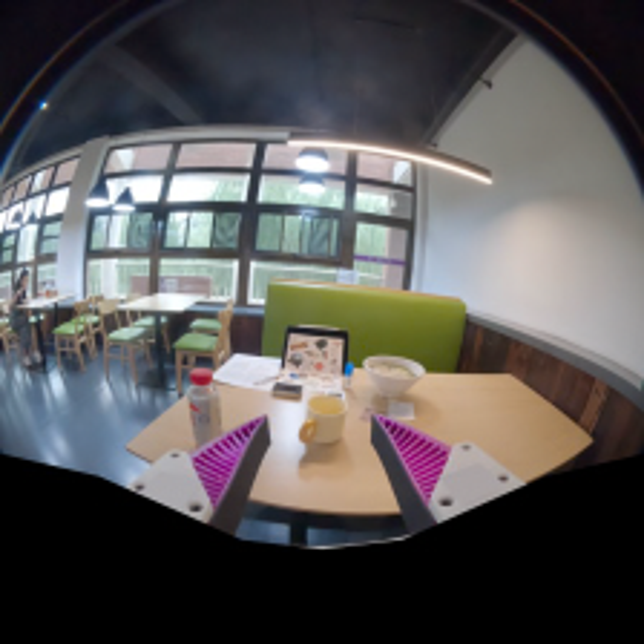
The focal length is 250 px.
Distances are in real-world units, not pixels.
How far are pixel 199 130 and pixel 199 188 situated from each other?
0.890 metres

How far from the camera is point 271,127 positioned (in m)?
2.499

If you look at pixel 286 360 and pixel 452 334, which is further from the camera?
pixel 452 334

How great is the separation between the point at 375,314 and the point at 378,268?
198.0 cm

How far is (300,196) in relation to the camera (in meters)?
3.026

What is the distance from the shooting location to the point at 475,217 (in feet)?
5.957

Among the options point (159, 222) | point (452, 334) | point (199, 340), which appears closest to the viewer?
point (452, 334)

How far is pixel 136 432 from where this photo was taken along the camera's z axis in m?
1.322

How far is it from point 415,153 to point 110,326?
388.5 centimetres

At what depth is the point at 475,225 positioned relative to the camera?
182.4 centimetres

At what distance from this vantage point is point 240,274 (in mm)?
3119

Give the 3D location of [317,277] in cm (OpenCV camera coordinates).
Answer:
(-7.8, -57.0, 328.6)

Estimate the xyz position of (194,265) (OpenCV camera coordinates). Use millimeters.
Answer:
(-1748, -738, 3018)

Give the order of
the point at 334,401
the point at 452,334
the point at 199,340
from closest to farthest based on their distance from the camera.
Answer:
the point at 334,401, the point at 452,334, the point at 199,340

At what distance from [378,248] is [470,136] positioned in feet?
6.572

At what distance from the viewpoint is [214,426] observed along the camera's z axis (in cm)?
43.2

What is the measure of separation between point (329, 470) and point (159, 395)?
7.122 ft

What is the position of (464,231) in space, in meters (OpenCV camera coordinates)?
(1.354, -0.858, 2.032)

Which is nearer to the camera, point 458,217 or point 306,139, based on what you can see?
point 306,139

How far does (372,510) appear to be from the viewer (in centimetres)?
32.9

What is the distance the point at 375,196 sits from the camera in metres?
3.128

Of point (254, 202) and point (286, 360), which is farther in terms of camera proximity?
point (254, 202)

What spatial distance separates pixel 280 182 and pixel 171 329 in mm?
2367
